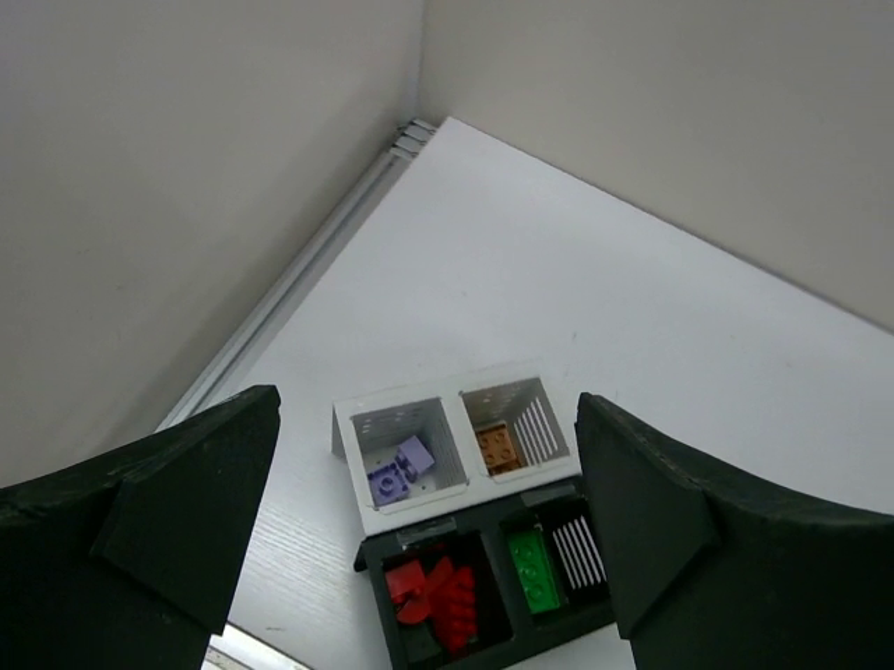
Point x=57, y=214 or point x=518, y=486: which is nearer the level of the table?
Point x=518, y=486
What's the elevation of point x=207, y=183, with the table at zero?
17.2 cm
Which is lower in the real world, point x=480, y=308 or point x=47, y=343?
Point x=480, y=308
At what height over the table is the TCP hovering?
40.4 cm
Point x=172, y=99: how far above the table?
25.9 cm
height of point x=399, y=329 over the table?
0.0 cm
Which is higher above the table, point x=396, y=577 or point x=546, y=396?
Point x=546, y=396
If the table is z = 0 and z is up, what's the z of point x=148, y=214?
19.3 cm
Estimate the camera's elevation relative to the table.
54.1 cm
